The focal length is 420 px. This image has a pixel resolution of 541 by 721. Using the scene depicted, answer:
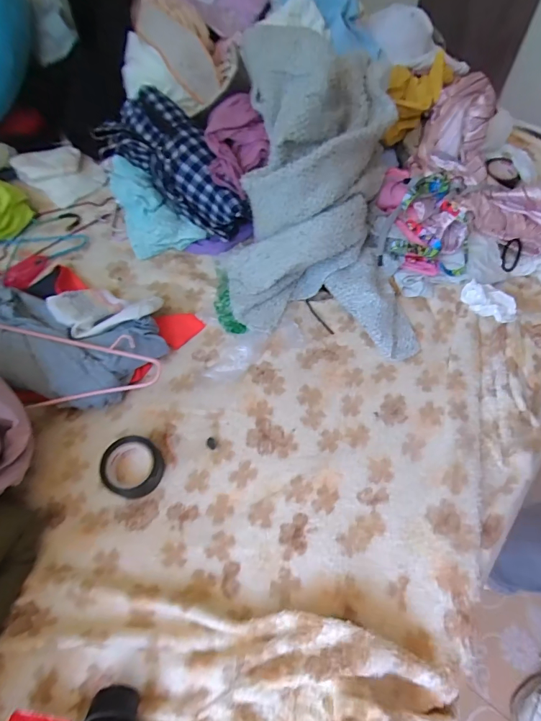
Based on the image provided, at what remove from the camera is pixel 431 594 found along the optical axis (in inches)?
16.79

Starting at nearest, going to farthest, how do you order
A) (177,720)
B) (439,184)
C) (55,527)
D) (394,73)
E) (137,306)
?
1. (177,720)
2. (55,527)
3. (137,306)
4. (439,184)
5. (394,73)

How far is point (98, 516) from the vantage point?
0.477 meters

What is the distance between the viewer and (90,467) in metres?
0.502

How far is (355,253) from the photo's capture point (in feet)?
1.938

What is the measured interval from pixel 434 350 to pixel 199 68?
2.113 ft

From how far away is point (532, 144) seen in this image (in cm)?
84.5

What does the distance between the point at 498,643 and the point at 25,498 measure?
88.0cm

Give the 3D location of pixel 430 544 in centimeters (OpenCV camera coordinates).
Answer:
(17.3, 19.9, 45.0)

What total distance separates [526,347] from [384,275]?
218 millimetres

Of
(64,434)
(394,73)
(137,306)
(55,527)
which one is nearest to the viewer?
(55,527)

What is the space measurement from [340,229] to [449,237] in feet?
0.694

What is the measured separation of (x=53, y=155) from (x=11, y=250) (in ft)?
0.675

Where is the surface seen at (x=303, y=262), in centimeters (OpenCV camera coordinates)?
(4.5, -13.2, 56.4)

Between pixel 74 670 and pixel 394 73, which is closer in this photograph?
pixel 74 670

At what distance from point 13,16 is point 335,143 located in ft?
2.059

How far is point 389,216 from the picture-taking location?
621 millimetres

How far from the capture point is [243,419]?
1.749ft

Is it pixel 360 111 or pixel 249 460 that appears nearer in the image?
pixel 249 460

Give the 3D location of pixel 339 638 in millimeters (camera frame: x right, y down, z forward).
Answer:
(63, 256, 382)

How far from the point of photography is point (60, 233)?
69.2 cm

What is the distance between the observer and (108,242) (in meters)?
0.681
